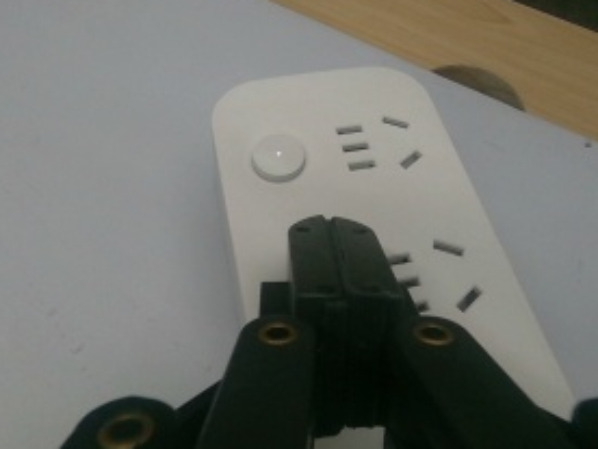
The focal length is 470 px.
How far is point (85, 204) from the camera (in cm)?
15.3
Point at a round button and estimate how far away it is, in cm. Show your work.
Location: (278, 155)
Edges: (252, 158), (304, 158)
Span in pixels = 304 - 252 = 52 px
Actual span: about 1.4 cm
Distance = focal length * actual span / span in pixels = 470 * 1.4 / 52 = 12.7 cm
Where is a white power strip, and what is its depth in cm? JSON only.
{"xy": [332, 137], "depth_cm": 13.4}
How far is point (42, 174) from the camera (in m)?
0.158
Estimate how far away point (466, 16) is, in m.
0.233
